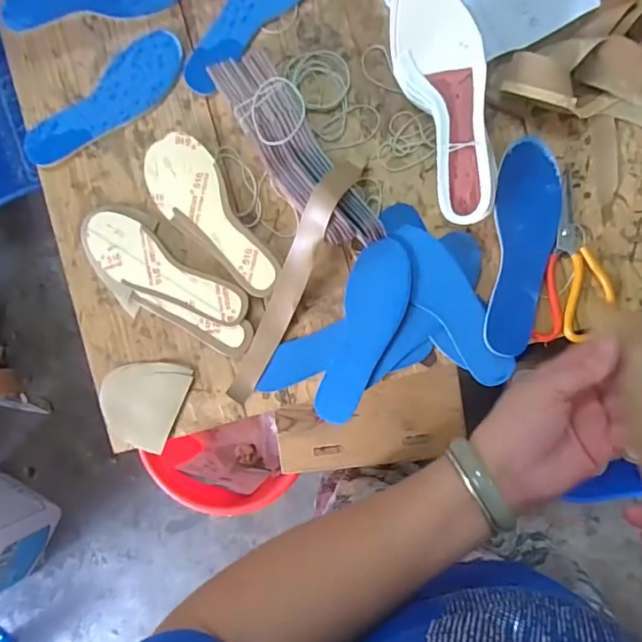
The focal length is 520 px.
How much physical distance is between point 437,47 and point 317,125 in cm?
17.1

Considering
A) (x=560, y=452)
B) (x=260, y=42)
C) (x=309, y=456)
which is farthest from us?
(x=309, y=456)

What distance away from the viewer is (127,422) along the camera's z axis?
69.7 cm

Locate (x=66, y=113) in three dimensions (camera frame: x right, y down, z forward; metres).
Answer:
(-0.325, -0.265, 0.731)

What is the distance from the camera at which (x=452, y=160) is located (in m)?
0.562

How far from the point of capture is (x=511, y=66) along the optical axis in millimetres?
585

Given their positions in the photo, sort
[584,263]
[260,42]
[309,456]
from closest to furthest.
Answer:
1. [584,263]
2. [260,42]
3. [309,456]

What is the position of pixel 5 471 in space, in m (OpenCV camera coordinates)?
(-0.913, 0.446, 1.568)

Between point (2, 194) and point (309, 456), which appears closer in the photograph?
point (309, 456)

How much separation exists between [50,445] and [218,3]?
1302mm

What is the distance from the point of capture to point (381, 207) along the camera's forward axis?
643 mm

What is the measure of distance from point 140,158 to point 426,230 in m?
0.379

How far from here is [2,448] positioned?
158.3 centimetres

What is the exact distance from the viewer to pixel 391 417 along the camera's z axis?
2.916ft

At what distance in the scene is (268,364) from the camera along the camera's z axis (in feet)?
2.166

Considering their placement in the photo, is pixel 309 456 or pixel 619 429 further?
pixel 309 456

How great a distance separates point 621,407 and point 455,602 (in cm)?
17.2

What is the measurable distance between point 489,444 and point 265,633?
181mm

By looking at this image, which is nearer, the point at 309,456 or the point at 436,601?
the point at 436,601

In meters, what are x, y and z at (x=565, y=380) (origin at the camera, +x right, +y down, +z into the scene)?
(0.160, 0.040, 0.327)

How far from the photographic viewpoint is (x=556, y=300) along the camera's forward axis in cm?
58.8

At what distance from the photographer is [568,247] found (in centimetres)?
58.7
